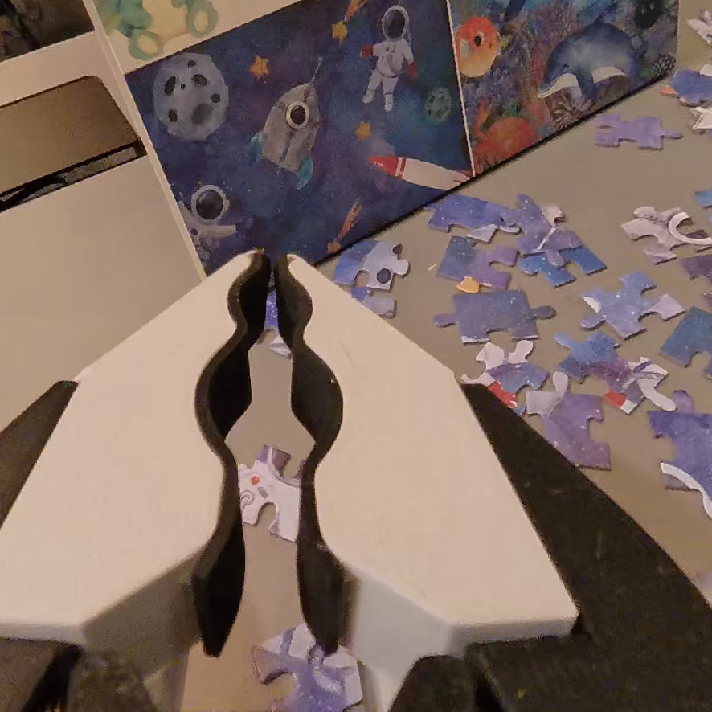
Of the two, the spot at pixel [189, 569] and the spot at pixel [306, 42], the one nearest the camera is the spot at pixel [189, 569].
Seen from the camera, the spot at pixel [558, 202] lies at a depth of 33.0 cm.
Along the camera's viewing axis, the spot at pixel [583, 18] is 33.6 cm out.
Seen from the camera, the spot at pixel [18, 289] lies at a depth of 30.6 cm.
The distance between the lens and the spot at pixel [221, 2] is 23.3 cm.
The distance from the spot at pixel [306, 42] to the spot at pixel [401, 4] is 4.9 cm.
